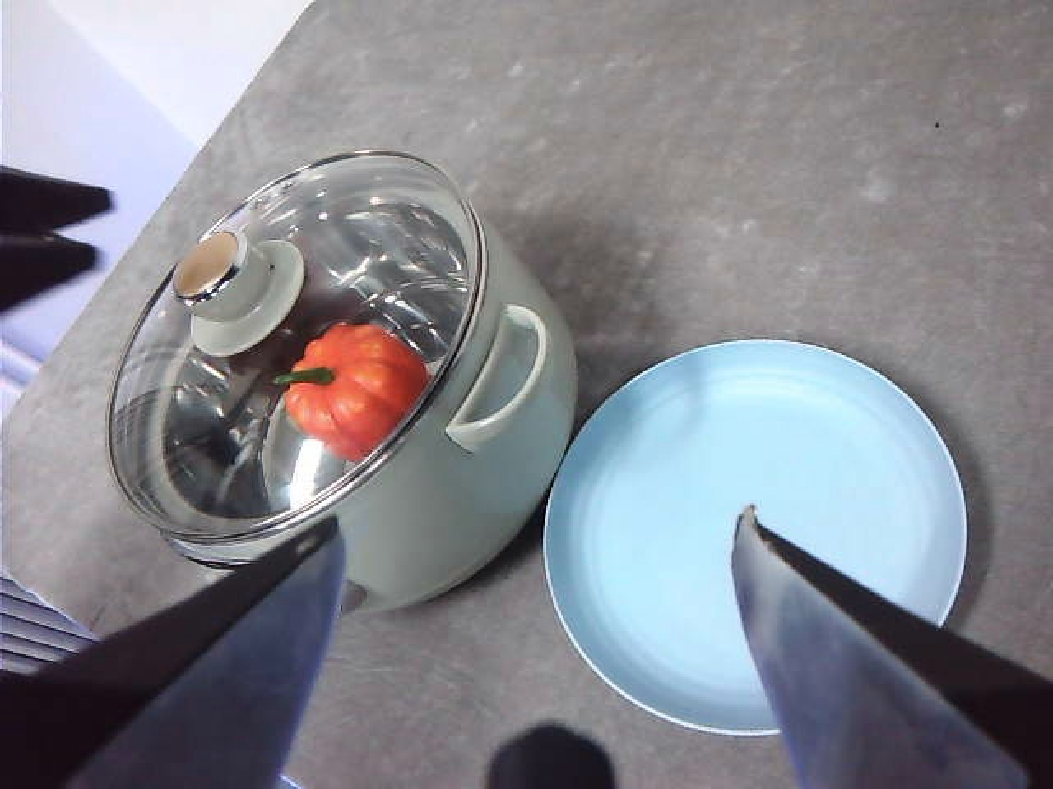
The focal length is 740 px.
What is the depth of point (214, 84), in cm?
133.1
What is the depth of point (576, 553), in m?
0.403
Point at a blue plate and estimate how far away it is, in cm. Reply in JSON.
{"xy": [787, 428], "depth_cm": 39.3}
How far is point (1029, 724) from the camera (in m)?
0.065
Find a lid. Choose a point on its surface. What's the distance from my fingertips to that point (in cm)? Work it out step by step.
Where the fingertips would meet: at (539, 535), depth ≈ 13.4 cm
Lid: at (364, 237), depth ≈ 46.8 cm
Ahead = object depth - fingertip depth = 46.8 - 13.4 = 33.4 cm
Right of the fingertips ≈ -11.1 cm
Down from the fingertips ≈ -12.4 cm
Total distance = √(ahead² + right² + down²) = √(33.4² + (-11.1)² + (-12.4)²) = 37.3 cm
